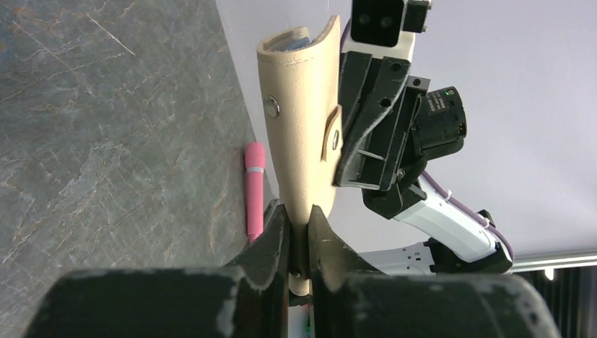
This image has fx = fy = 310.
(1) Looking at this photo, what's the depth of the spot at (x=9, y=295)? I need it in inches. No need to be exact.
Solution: The camera is 9 inches from the spot at (x=9, y=295).
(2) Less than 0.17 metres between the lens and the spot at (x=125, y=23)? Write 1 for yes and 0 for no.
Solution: 0
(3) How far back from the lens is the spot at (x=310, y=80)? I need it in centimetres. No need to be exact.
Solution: It's roughly 9 centimetres from the lens.
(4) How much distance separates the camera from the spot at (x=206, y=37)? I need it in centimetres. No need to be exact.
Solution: Its depth is about 62 centimetres.
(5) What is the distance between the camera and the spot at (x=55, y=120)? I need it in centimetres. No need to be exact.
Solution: About 29 centimetres.
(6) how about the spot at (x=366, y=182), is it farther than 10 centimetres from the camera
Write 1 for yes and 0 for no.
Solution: 1
